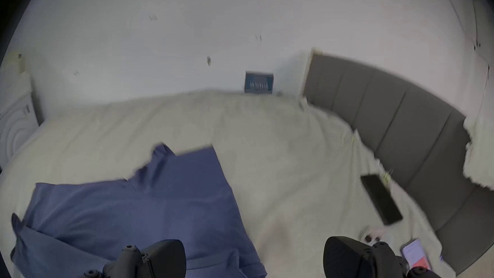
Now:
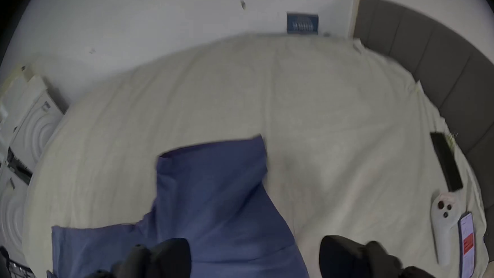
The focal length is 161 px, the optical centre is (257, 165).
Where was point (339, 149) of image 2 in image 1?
[257, 193]
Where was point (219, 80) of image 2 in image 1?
[172, 131]
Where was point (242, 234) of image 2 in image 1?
hidden
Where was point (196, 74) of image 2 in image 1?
[155, 122]
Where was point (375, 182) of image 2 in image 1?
[291, 220]
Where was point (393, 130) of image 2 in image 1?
[317, 175]
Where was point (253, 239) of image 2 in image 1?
hidden
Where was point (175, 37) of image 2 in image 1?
[147, 82]
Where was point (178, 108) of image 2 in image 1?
[134, 150]
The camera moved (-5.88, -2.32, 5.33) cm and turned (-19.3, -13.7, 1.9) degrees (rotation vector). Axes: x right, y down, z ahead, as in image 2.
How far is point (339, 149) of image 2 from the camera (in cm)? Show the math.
In image 1: (257, 193)
Lens distortion: too large to triangulate
Depth by eye ≈ 23.6 cm
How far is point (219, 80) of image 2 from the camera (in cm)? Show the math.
In image 1: (172, 131)
Lens distortion: too large to triangulate
Depth by eye ≈ 37.3 cm
